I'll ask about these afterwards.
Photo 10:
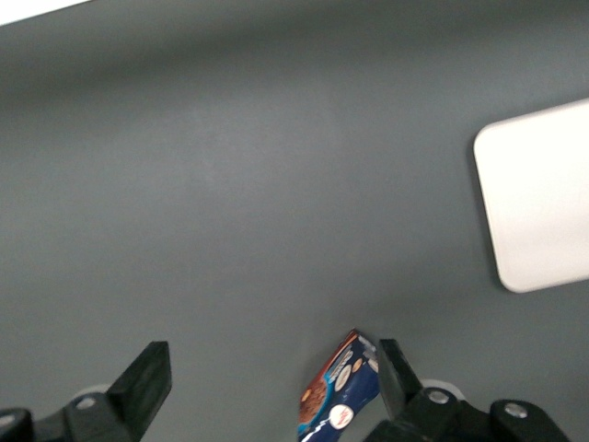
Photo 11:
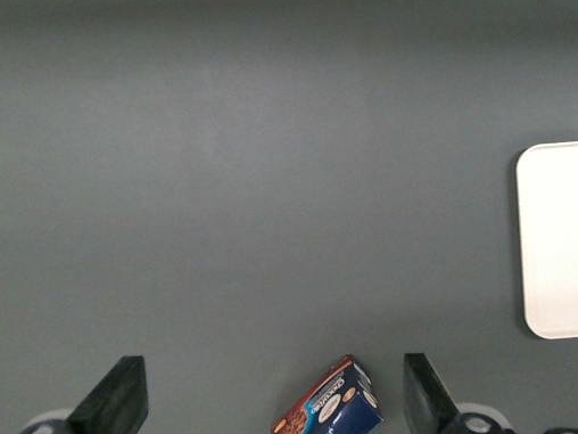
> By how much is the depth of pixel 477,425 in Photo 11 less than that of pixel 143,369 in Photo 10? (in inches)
1.0
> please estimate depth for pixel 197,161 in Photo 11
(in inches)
9.0
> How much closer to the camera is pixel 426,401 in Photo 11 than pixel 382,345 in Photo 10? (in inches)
0.9
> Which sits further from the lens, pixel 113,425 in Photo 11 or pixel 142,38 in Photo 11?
pixel 142,38 in Photo 11
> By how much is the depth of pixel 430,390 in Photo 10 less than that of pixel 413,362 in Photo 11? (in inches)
1.2
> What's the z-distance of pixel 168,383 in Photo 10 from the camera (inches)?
5.8
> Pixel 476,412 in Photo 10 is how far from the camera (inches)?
4.1
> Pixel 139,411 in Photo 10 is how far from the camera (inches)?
4.8
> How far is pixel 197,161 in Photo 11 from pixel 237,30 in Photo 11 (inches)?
2.7
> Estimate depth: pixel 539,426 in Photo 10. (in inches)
3.5
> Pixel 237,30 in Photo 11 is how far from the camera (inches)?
8.5
